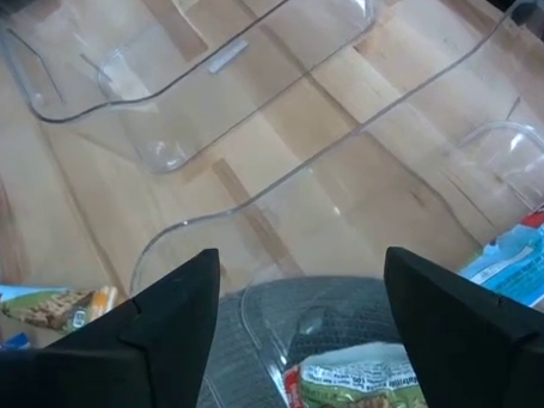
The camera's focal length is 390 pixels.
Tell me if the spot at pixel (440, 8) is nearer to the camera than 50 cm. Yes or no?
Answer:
Yes
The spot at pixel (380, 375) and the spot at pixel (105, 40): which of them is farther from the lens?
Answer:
The spot at pixel (105, 40)
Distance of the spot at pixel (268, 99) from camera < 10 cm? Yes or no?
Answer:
No
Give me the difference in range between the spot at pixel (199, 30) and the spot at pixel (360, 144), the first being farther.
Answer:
6.9 cm
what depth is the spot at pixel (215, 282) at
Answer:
10.2 cm
